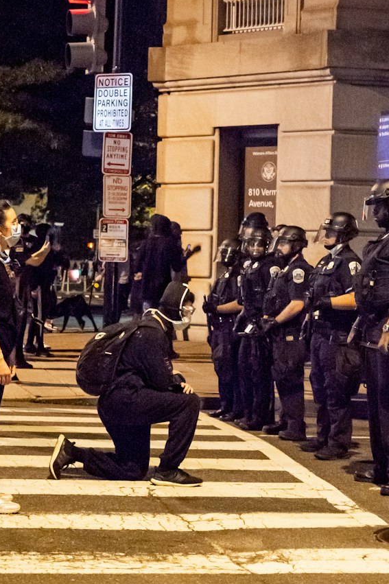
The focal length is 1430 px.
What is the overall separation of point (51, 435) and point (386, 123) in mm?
8747

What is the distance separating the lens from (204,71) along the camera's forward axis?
899 inches

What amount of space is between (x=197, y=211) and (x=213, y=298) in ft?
29.7

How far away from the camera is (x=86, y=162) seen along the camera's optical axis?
120ft

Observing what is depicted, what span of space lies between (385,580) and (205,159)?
16159mm

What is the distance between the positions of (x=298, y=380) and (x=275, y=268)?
1.13m

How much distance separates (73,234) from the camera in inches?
1906

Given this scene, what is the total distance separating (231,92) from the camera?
2259 cm

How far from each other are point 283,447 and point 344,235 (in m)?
1.88

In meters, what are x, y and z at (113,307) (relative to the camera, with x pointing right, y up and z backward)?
(-0.85, -0.17, -15.17)

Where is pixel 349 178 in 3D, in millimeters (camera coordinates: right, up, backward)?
(2291, 1673, -21165)

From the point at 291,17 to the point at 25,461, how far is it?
12.7 m

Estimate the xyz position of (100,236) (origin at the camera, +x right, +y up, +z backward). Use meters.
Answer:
(-1.02, 0.61, -15.69)

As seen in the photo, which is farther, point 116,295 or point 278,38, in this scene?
point 278,38

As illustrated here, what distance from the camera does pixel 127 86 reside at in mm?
15215

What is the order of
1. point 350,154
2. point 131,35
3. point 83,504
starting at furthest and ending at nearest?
point 131,35
point 350,154
point 83,504

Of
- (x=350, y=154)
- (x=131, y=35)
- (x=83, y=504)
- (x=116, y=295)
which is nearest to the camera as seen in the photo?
(x=83, y=504)

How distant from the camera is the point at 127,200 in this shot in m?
16.4

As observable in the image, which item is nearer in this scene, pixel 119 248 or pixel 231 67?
pixel 119 248

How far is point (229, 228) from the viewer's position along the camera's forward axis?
23.1 m

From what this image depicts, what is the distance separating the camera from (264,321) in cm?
1281

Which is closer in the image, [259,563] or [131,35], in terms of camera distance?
[259,563]

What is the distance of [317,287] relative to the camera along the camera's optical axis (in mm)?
12016
